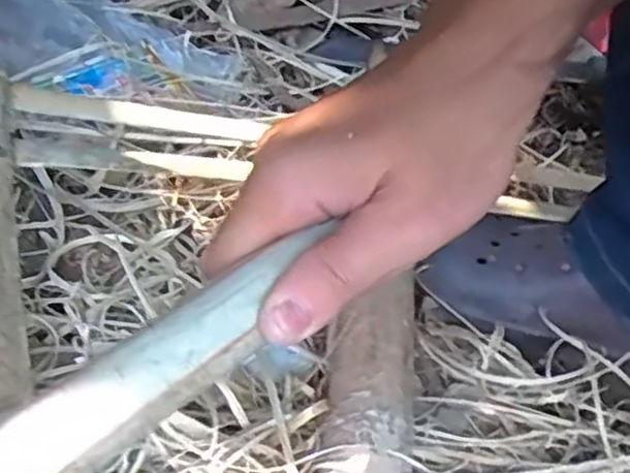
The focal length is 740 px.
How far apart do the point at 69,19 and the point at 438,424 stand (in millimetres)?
412

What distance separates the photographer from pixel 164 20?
657 millimetres

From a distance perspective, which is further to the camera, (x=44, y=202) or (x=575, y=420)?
(x=44, y=202)

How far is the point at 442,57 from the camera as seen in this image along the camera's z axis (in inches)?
9.11

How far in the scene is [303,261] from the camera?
0.720 ft

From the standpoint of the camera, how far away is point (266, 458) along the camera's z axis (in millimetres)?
359

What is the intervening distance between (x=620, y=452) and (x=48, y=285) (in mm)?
342

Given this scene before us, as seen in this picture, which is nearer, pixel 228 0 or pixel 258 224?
pixel 258 224

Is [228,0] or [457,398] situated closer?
[457,398]

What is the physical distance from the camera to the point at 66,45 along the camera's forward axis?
58.1 cm

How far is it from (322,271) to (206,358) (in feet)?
0.135

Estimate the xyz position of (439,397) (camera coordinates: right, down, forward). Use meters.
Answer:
(0.074, 0.095, 0.449)

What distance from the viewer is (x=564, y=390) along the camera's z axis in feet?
1.473

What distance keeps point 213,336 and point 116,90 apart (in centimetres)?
41.2

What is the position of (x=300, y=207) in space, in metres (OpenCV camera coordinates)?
(-0.005, -0.009, 0.226)

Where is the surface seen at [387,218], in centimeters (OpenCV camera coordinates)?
(2.1, -0.5, 21.6)

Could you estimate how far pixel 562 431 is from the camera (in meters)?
0.430

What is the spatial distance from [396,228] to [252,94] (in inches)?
17.00

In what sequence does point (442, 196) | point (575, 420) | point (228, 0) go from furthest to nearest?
point (228, 0), point (575, 420), point (442, 196)

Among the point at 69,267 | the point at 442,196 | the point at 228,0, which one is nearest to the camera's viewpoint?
the point at 442,196

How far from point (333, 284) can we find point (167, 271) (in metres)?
0.269

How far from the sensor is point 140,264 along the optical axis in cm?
46.8

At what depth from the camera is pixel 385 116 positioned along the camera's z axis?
0.728 ft
